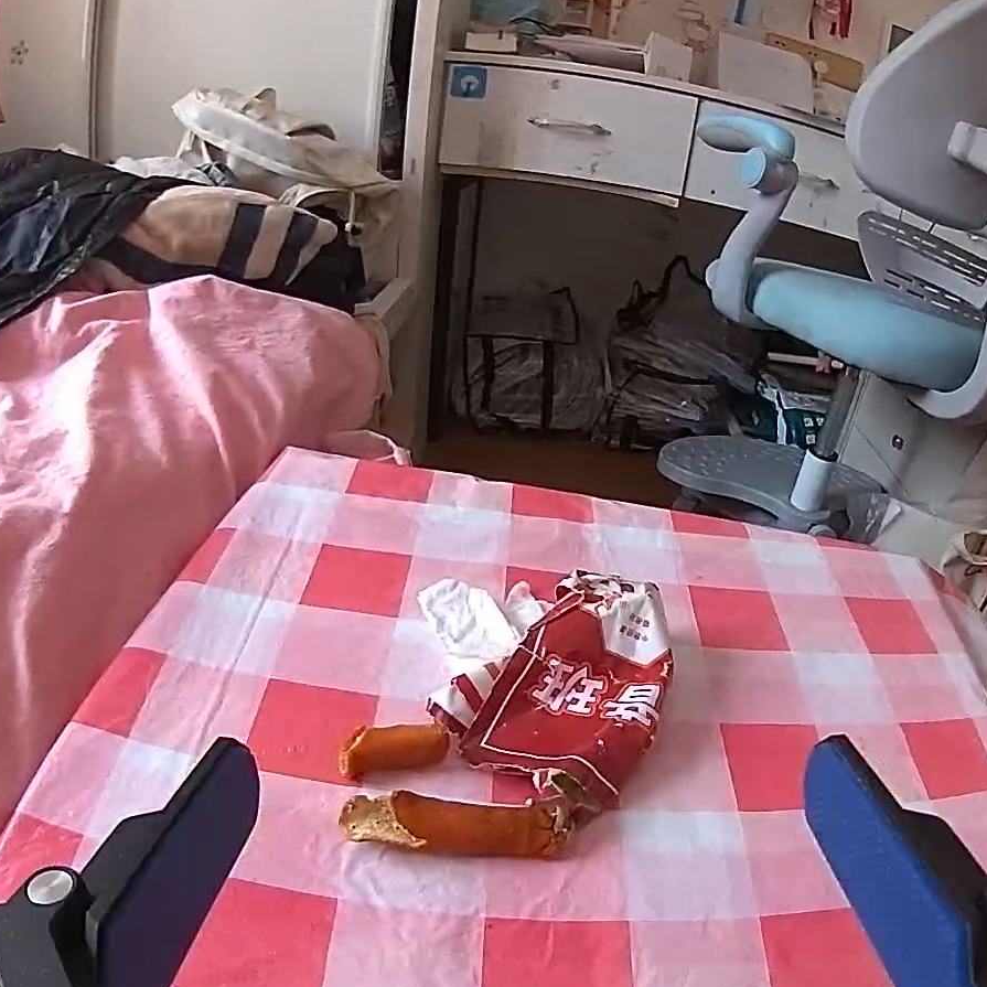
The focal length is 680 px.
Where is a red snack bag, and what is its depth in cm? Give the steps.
Location: (565, 715)
Endpoints: (526, 634), (638, 760)
Size in the image = √((638 − 526)² + (760 − 634)²) = 169 px
Physical size ≈ 7.8 cm
Depth = focal length × physical size ÷ size in the image = 680 × 7.8 ÷ 169 = 31.4 cm
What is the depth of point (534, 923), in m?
0.234
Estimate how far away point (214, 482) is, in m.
0.427
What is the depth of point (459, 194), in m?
1.142
